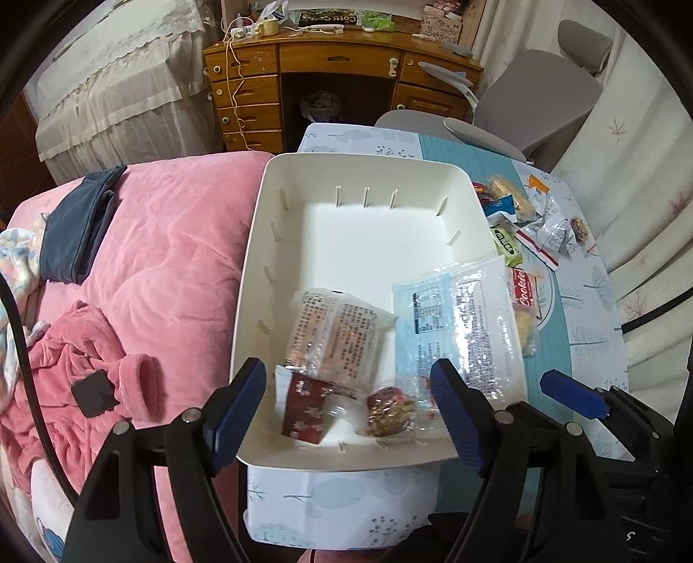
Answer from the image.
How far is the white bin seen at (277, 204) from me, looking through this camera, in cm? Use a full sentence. The distance between the lens and the white bin seen at (277, 204) is 31.7 cm.
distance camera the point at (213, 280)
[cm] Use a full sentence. From where the picture was taken, the point at (213, 280) is about 45.4 cm away.
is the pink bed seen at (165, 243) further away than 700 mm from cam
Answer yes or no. No.
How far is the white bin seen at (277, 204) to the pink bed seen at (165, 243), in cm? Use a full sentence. Going straight from the white bin seen at (277, 204) to the pink bed seen at (165, 243) covers 34.2 cm.
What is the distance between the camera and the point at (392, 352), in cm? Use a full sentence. The z-distance from the camera to the point at (392, 352) is 28.1 cm.
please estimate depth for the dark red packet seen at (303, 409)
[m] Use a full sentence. Along the camera's viewing axis, the dark red packet seen at (303, 409) is 0.217 m out.
